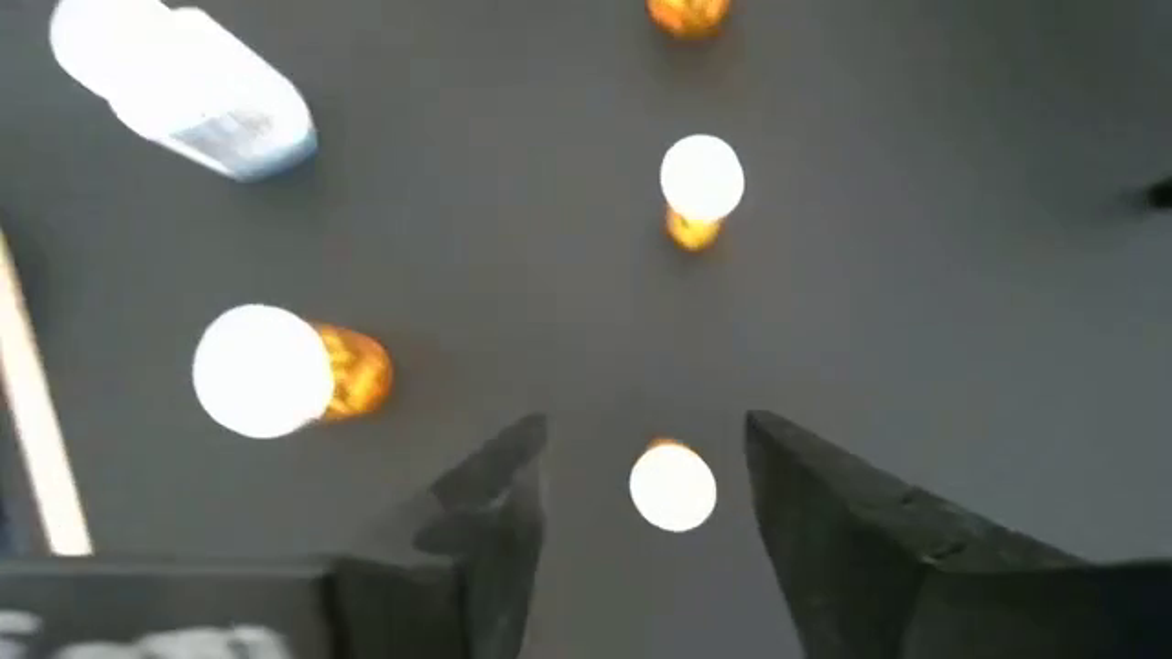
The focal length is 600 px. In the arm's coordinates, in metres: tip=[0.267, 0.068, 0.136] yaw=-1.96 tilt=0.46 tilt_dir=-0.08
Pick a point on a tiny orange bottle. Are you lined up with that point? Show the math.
Tiny orange bottle: pixel (672, 484)
Spot straight below the gripper: (665, 399)
Offset right in the image ~ 0.003 m
Offset up in the image ~ -0.027 m
Image right, in the arm's axes = (cos(yaw), sin(yaw)) = (cos(-1.96), sin(-1.96)) = (-0.379, -0.925)
Image up, in the arm's axes = (-sin(yaw), cos(yaw)) = (0.925, -0.379)
Move = offset right * image right + offset up * image up = 0.003 * (-0.379, -0.925) + (-0.027) * (0.925, -0.379) = (-0.026, 0.007) m
New position = tip + move = (0.267, 0.068) + (-0.026, 0.007) = (0.241, 0.075) m
Length of the move = sqrt((-0.026)**2 + 0.007**2) = 0.027 m
Lined up (within 0.02 m)? 0.027 >= 0.02, so no
